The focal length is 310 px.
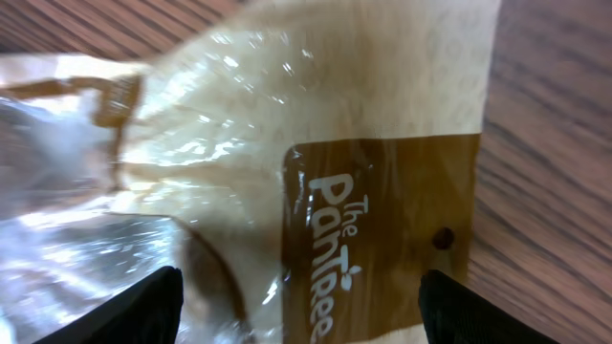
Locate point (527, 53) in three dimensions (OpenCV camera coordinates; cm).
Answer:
(6.5, -3.4, 8.9)

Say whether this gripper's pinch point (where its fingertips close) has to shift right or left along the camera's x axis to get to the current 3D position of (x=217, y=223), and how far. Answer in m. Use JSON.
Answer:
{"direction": "left", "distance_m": 0.030}

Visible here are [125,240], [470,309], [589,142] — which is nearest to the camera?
[470,309]

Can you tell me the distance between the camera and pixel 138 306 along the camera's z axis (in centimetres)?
7.1

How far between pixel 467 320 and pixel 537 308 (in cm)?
6.4

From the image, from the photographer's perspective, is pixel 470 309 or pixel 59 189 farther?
pixel 59 189

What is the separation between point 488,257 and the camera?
0.107m

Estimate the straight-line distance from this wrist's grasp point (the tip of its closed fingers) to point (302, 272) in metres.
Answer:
0.016

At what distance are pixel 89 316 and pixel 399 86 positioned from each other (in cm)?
9.9

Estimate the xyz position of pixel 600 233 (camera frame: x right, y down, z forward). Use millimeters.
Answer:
(96, 20, 99)

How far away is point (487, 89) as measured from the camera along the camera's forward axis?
0.093 m

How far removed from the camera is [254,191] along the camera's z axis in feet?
0.348

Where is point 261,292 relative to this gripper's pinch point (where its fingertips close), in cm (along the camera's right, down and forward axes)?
(-1.5, 1.0, 1.8)

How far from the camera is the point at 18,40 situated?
11.3 centimetres

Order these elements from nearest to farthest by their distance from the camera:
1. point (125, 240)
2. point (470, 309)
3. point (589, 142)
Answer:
1. point (470, 309)
2. point (589, 142)
3. point (125, 240)

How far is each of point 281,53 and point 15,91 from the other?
99 mm

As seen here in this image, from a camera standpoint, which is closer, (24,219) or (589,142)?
(589,142)

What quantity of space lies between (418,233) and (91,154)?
0.392 ft

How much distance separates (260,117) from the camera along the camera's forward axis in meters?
0.101

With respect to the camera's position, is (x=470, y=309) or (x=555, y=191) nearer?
(x=470, y=309)

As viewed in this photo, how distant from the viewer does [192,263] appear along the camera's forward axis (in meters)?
0.112

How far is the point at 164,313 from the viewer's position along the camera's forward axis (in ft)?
0.276

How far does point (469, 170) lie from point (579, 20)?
4.9 centimetres

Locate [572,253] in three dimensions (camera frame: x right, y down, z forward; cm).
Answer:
(9.0, 2.8, 10.2)

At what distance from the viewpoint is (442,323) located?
0.081 meters

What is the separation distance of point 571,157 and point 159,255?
14.1cm

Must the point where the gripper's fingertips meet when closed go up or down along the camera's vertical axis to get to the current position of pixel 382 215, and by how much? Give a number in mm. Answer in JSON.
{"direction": "up", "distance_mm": 20}
